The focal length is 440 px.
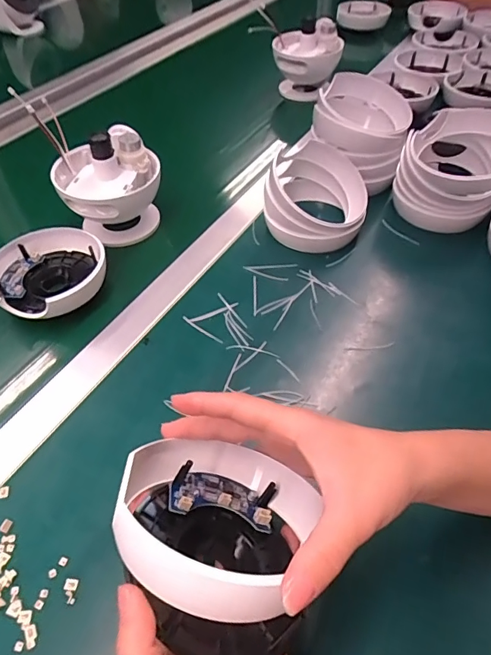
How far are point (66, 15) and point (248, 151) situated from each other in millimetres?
921

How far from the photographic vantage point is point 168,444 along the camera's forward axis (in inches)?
10.61

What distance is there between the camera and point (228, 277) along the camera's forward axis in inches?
18.82

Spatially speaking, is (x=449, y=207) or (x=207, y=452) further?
(x=449, y=207)

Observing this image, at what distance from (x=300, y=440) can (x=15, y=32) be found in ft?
4.202

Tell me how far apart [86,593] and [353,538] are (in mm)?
197

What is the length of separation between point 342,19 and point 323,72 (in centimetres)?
38.7

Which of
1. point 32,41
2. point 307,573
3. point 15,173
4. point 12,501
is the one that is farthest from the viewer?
point 32,41

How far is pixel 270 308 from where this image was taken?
449 mm

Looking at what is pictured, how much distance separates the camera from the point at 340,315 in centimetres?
44.5

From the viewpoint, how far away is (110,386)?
0.394m

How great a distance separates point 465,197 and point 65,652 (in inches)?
20.95

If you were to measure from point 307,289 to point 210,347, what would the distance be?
0.400ft

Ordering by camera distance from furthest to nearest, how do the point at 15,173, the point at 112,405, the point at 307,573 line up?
the point at 15,173 → the point at 112,405 → the point at 307,573

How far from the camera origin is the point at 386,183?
0.572m

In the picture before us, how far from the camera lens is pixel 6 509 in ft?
1.061

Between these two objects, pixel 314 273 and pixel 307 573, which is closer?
pixel 307 573

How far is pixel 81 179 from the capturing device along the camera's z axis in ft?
1.639

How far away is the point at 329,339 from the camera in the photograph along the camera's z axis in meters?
0.423

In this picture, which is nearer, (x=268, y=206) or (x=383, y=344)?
(x=383, y=344)

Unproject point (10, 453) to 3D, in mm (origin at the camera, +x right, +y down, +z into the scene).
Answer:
(-236, 127, 444)

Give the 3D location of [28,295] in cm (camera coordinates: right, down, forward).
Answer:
(-22.1, -3.3, 45.1)

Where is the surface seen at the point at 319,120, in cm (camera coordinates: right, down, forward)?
(9.0, -25.1, 53.6)
